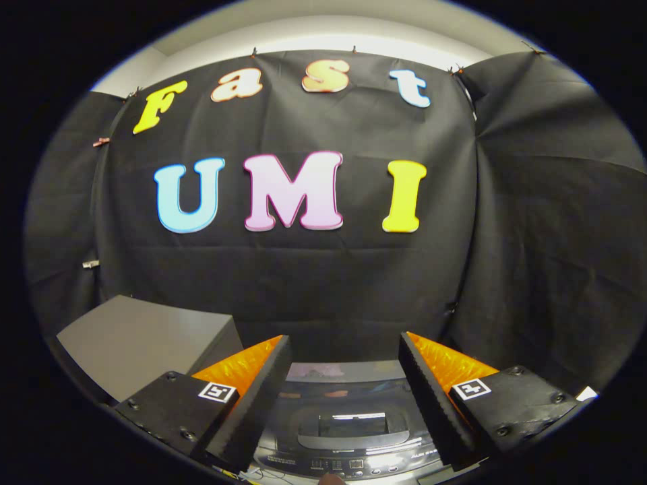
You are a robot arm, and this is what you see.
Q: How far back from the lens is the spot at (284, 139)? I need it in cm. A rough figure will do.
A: 61 cm or so.
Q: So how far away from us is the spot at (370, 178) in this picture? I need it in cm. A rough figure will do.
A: It's roughly 64 cm from the lens.
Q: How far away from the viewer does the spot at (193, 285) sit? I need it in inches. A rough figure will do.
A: Close to 26 in.
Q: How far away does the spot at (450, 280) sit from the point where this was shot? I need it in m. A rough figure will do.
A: Estimated at 0.73 m.
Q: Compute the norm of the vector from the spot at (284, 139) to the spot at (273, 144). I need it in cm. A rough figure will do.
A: About 3 cm.
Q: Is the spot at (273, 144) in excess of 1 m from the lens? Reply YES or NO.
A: NO
